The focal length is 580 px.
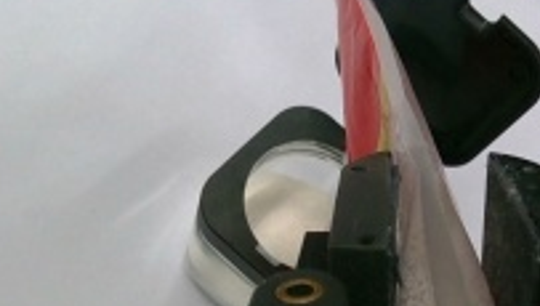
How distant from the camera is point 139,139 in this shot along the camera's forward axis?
12.58 inches

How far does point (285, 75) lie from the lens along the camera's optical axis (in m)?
0.354

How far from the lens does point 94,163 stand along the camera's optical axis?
1.015ft

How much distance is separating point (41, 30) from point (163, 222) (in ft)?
0.401

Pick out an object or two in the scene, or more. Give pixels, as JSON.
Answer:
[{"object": "pouch", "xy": [405, 179]}]

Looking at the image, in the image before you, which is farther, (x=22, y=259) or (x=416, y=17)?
(x=22, y=259)

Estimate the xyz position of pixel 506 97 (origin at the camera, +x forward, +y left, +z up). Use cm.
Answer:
(20.0, -8.6, 2.1)

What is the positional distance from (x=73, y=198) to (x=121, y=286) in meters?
0.049

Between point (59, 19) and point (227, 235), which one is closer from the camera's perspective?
point (227, 235)

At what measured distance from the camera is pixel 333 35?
1.229 feet

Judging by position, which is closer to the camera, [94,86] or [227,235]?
[227,235]

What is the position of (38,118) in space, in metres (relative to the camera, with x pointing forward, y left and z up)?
(0.314, 0.111, 0.016)

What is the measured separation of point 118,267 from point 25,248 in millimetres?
40

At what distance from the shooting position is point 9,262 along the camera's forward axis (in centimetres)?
28.2

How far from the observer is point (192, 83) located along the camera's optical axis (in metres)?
0.340

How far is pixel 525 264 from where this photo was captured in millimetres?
78

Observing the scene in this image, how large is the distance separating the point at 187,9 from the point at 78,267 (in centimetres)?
16.1

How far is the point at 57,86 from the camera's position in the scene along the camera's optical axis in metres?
0.323
